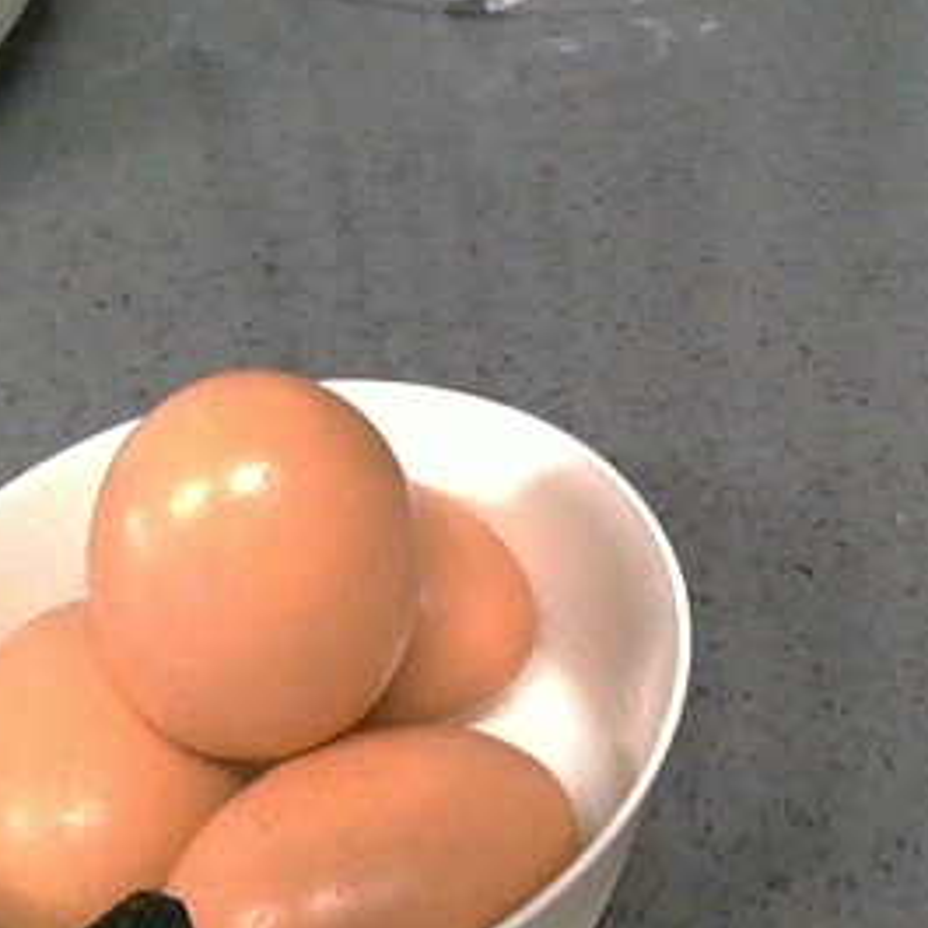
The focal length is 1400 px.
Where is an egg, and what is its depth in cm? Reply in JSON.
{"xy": [253, 548], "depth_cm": 16.1}
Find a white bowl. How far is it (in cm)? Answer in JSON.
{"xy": [597, 698], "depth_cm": 21.9}
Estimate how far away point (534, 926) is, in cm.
16.0
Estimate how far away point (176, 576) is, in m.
0.161
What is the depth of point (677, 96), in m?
0.396
